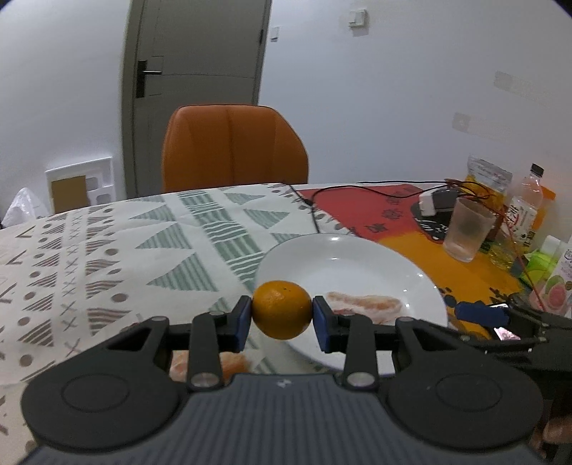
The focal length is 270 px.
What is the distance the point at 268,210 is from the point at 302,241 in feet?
0.510

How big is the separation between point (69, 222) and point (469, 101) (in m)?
1.015

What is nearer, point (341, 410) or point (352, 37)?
point (341, 410)

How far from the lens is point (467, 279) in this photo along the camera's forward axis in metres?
0.370

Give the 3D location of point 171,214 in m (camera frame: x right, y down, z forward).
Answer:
(-0.183, -0.040, 0.405)

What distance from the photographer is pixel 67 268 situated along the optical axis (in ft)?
0.849

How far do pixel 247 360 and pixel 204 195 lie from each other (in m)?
0.358

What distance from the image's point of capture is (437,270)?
1.257ft

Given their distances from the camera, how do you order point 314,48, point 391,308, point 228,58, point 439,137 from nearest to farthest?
point 391,308 < point 439,137 < point 314,48 < point 228,58

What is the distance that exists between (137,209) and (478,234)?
23.65 inches

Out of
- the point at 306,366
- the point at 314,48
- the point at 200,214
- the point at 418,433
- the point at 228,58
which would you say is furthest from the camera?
the point at 228,58

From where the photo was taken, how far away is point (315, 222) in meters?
0.437

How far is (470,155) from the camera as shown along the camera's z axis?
585 mm

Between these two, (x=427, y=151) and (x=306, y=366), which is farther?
(x=427, y=151)

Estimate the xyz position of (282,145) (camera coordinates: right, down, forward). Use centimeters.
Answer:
(-0.3, -30.0, 82.4)

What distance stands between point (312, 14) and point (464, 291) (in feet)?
4.621

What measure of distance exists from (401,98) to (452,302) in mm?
765

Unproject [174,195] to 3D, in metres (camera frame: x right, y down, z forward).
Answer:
(-0.207, -0.082, 0.473)

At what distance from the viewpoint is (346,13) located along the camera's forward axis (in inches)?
32.59

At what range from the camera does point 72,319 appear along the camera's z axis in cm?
19.8

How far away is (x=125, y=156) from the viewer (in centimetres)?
134.5

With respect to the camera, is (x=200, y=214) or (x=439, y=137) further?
(x=439, y=137)

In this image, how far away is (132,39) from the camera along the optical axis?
3.270ft
